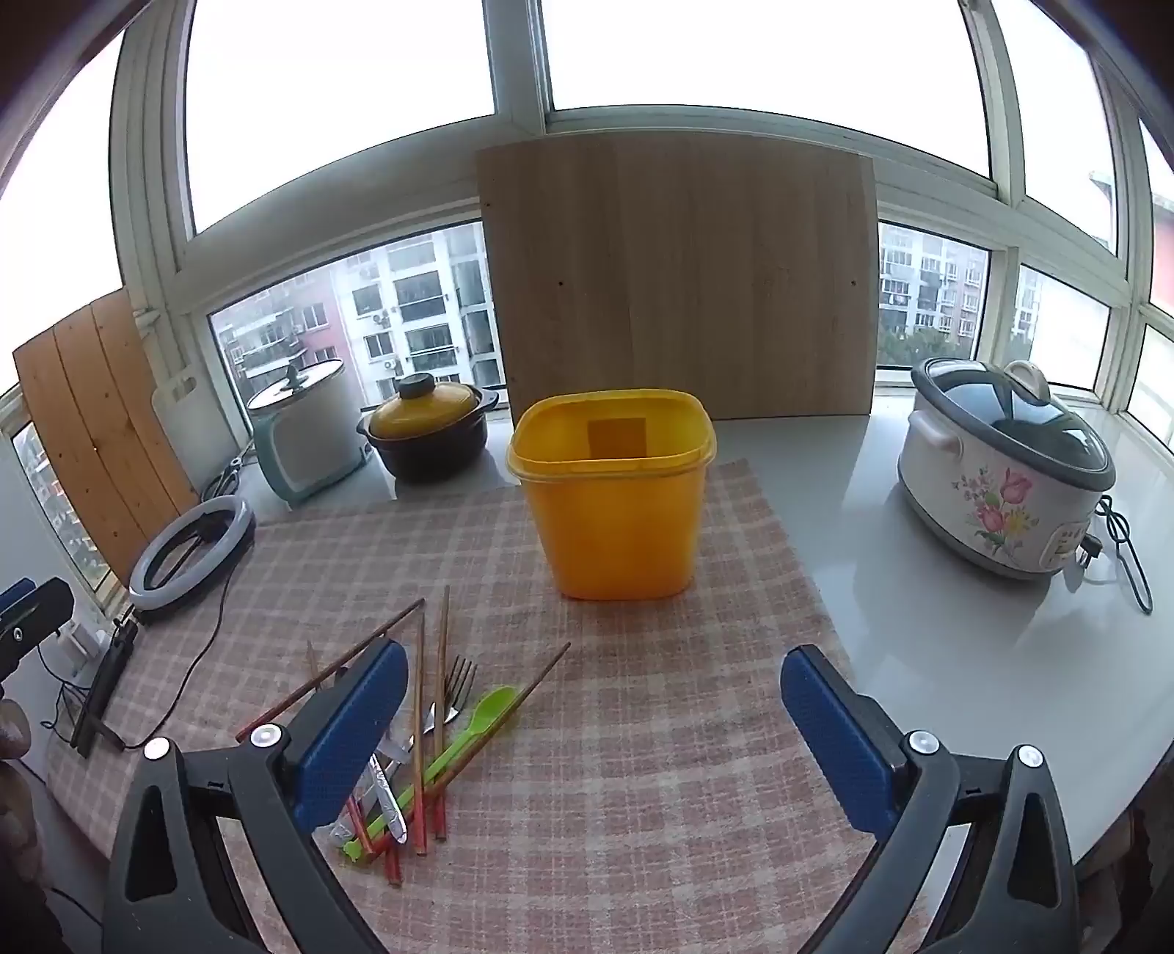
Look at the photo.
From what you can see, is the yellow plastic holder seen at (609, 468) too wide to fit between fingers opened to 0.06 m? Answer yes or no. -> Yes
Tell me: is the yellow plastic holder seen at (609, 468) closer to or farther from the camera than the wooden board seen at (711, 266)? -> closer
Tell me if the wooden board seen at (711, 266) is up or down from the yellow plastic holder seen at (609, 468) in this photo. -> up
